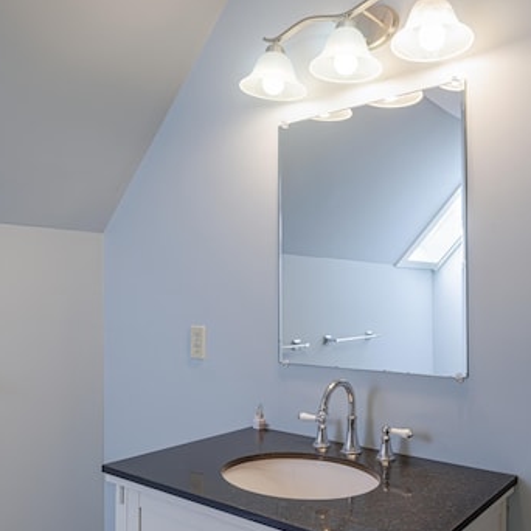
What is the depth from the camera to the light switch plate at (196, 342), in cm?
190.2
